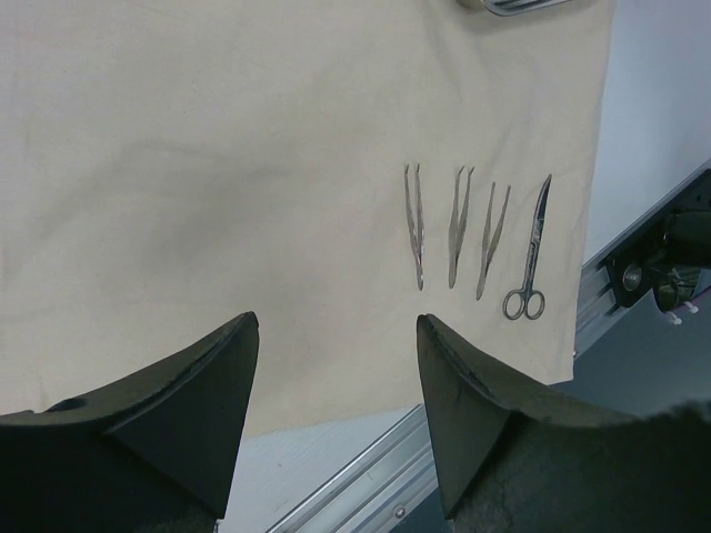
Question: What about the scissors located at (527,291), within 100 millimeters of the jaw tips?
[A] No
[B] Yes
Answer: A

Question: Along the approach vector, what's the offset from the TCP to the thin metal instrument located at (490,247)?
[A] 178 millimeters
[B] 101 millimeters
Answer: A

Question: For the thin metal instrument located at (490,247), what's the left/right correction for the gripper?
[A] 122 millimeters right
[B] 122 millimeters left
Answer: A

